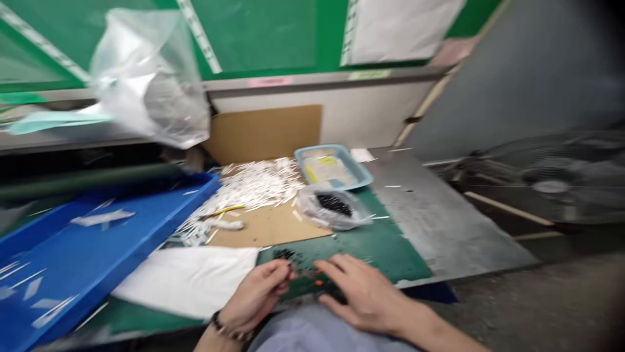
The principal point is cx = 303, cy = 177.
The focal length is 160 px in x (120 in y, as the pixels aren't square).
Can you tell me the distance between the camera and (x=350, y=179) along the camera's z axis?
0.593m

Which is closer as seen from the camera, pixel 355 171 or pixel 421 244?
pixel 421 244

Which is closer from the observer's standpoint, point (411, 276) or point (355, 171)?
point (411, 276)

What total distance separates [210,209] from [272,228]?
0.757 ft

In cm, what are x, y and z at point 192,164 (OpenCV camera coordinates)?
(-35.0, -5.3, 49.1)

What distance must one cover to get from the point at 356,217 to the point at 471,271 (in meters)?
0.324

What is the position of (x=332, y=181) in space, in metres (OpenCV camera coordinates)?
(0.108, 0.023, 0.581)

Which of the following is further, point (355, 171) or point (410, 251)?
point (355, 171)

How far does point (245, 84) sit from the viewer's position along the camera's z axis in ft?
1.264

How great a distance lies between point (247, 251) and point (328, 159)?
517 mm

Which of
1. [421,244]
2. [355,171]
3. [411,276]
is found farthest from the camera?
[355,171]

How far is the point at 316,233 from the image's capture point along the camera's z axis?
0.447 meters

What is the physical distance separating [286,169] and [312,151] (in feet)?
0.507

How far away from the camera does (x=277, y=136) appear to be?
588 mm

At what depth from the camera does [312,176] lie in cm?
60.0

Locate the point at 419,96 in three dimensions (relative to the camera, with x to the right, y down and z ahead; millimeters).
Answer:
(395, -363, 526)

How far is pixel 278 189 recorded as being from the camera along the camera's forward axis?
0.563 meters

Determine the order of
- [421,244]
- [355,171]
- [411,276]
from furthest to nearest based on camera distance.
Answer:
[355,171] > [421,244] > [411,276]

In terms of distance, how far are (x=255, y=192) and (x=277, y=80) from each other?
1.451 feet

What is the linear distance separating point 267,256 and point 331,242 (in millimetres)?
179

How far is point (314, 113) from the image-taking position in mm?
494

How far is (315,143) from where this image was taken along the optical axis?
2.094 feet

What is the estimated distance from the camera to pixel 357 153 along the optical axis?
2.382 ft
